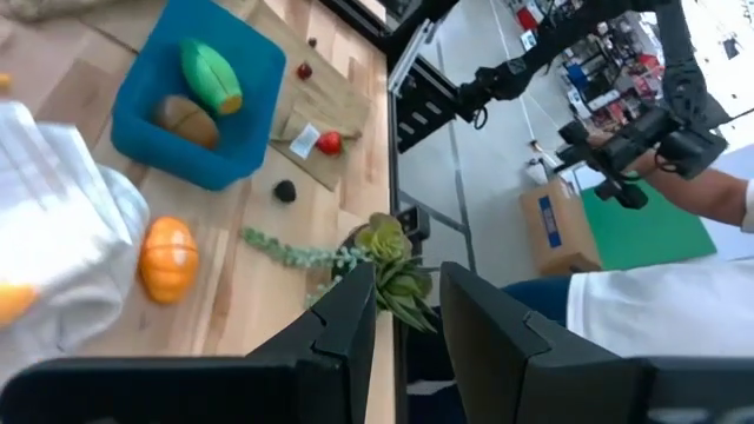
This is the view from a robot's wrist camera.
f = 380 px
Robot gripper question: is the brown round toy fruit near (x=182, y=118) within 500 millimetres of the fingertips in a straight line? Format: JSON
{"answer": true}
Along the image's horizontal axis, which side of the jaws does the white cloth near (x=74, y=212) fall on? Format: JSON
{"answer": "left"}
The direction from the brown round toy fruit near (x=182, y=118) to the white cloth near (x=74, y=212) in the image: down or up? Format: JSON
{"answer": "down"}
